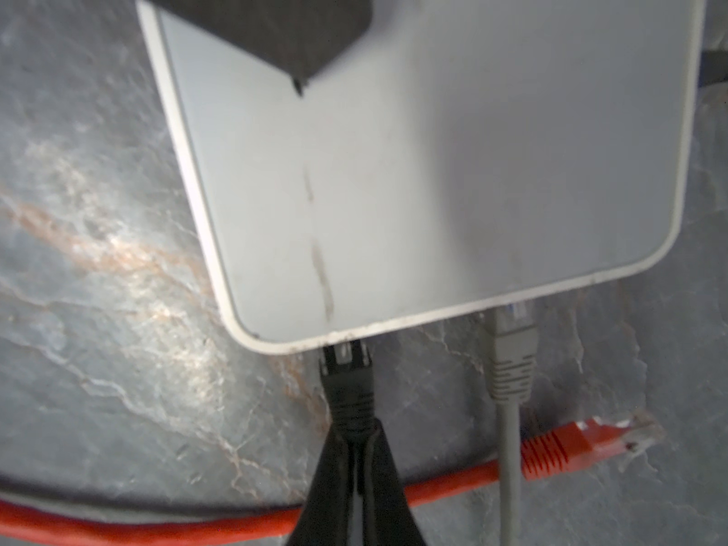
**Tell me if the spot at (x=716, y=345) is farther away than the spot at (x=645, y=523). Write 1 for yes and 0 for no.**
0

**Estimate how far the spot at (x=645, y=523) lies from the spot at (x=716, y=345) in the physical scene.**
0.078 metres

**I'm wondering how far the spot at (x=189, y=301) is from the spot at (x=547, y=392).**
0.118 metres

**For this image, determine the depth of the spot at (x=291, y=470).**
0.100 metres

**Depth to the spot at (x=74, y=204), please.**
0.069 metres

